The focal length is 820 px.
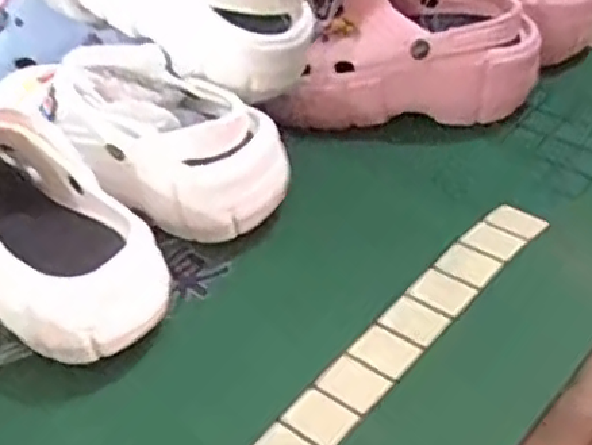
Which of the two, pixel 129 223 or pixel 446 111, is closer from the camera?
pixel 129 223

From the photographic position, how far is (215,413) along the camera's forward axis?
1.795 feet

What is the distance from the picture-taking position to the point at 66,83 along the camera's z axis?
58.1 centimetres

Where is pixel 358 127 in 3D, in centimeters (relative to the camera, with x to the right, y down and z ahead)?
(5.5, -8.2, 70.9)

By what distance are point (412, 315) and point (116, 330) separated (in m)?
0.188

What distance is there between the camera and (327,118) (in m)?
0.705

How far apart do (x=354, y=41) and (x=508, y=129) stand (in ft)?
0.492

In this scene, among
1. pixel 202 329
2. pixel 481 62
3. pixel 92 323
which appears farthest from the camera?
pixel 481 62

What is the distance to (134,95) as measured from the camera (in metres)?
0.581

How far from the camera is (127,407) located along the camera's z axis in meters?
0.533

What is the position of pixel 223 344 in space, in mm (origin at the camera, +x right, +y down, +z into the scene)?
(-50, 84, 563)

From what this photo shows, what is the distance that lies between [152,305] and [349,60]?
0.268 metres

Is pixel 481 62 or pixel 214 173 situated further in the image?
pixel 481 62

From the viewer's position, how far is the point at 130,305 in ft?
1.718

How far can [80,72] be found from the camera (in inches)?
22.79

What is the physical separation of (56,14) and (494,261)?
1.349ft

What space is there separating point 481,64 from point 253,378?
29.9 centimetres

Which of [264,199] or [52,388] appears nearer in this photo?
[52,388]

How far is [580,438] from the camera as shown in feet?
1.483

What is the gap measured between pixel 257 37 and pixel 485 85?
0.619 feet

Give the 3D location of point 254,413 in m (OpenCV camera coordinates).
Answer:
(-0.028, 0.130, 0.553)

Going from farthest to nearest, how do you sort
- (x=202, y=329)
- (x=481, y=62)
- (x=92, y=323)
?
(x=481, y=62) → (x=202, y=329) → (x=92, y=323)

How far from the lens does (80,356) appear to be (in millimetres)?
519
